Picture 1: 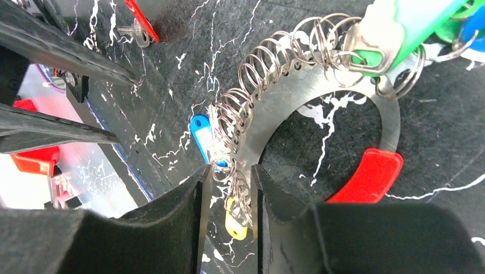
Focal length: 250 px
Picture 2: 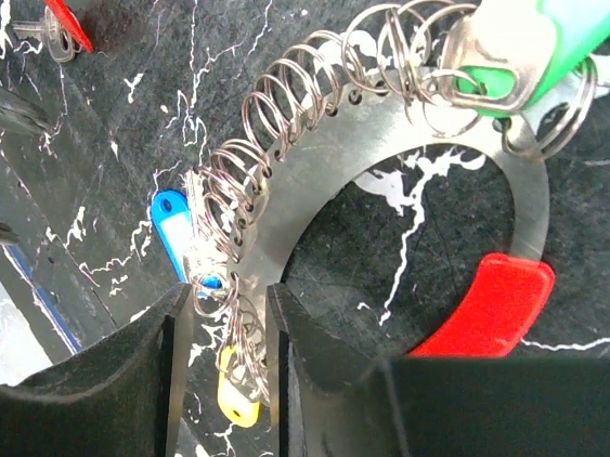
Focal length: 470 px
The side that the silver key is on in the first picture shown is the right.
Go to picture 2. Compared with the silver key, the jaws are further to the left in the image.
